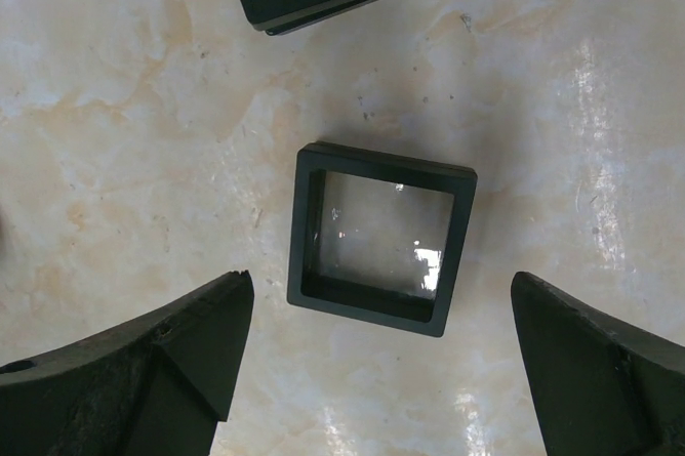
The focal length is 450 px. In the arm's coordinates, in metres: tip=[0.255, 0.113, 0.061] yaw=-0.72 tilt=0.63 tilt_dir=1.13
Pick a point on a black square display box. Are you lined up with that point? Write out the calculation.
Black square display box: at (343, 297)
Spot straight below the gripper: (401, 236)
Error right in the image ≈ -0.024 m
Error up in the image ≈ -0.026 m
Image right, in the arm's axes = (cos(yaw), sin(yaw)) = (cos(-0.72), sin(-0.72)) = (0.752, -0.659)
Image up, in the arm's axes = (-sin(yaw), cos(yaw)) = (0.659, 0.752)
Move = error right * image right + error up * image up = -0.024 * (0.752, -0.659) + (-0.026) * (0.659, 0.752) = (-0.035, -0.004) m
New position = tip + move = (0.255, 0.113) + (-0.035, -0.004) = (0.220, 0.109) m
Length of the move = sqrt((-0.035)^2 + (-0.004)^2) = 0.035 m
Lined up (within 0.02 m)? 0.035 >= 0.02, so no
